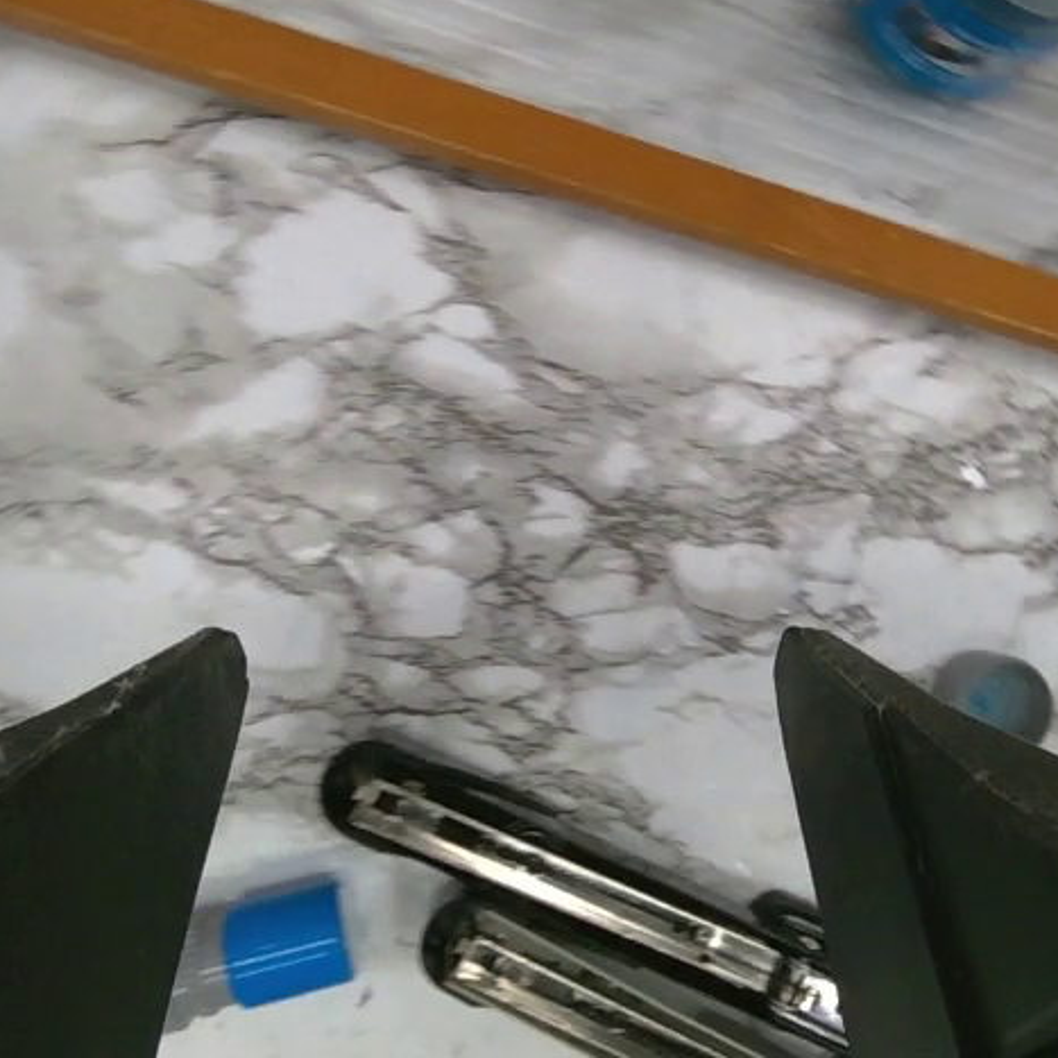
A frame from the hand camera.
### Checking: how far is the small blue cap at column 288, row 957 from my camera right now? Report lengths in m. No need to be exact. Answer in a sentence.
The small blue cap at column 288, row 957 appears at a camera distance of 0.26 meters.

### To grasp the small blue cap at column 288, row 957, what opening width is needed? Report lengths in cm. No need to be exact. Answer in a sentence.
The estimated width of the small blue cap at column 288, row 957 is 3 centimeters.

